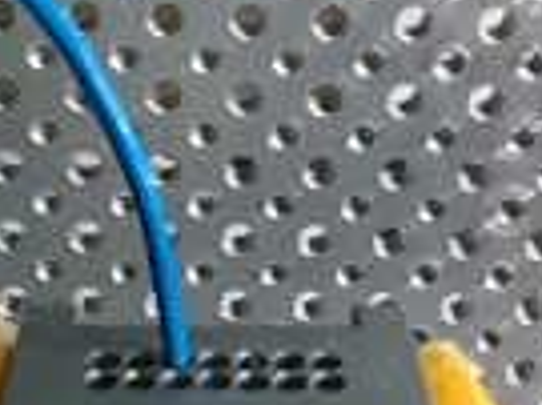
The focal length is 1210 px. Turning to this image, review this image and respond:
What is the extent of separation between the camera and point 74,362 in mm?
121

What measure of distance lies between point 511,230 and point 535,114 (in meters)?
0.033

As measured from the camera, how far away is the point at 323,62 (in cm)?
29.7

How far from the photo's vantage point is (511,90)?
0.994ft

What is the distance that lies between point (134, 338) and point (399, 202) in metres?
0.197

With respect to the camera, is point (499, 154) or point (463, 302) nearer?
point (499, 154)

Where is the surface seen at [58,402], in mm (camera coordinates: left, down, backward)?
(21, 20, -116)

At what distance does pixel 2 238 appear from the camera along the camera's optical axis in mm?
315

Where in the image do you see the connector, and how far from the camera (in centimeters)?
(210,378), 12.0 centimeters

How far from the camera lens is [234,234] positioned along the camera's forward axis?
318 millimetres

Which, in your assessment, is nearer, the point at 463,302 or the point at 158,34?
the point at 158,34

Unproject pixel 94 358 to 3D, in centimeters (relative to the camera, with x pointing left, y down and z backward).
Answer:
(1.8, 1.6, -12.2)

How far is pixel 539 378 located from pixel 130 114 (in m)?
0.138

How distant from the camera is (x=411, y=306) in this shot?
1.083ft

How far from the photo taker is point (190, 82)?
11.69 inches

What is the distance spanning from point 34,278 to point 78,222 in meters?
0.021

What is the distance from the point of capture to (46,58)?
0.296 m

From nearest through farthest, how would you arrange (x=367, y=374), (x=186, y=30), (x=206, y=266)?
(x=367, y=374) < (x=186, y=30) < (x=206, y=266)
